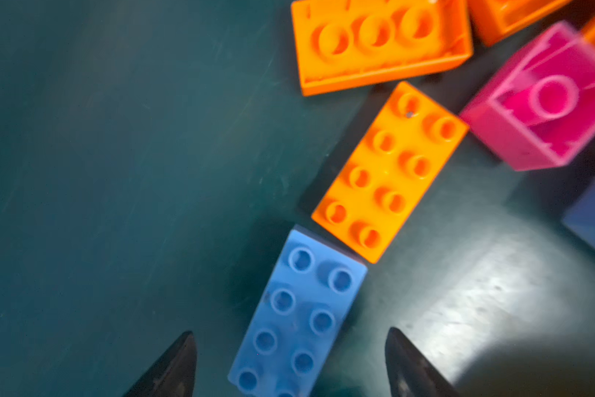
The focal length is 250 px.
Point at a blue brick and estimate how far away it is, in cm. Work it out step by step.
Position in the image: (296, 318)
Endpoints: (258, 304), (335, 338)
Apparent span = sqrt((335 - 258)^2 + (338 - 304)^2) = 84 px
True span ≈ 3.4 cm
Distance from the camera = focal length * true span / apparent span = 250 * 3.4 / 84 = 10.1 cm
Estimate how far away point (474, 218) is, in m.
0.105
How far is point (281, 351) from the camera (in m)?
0.104
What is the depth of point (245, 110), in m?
0.114
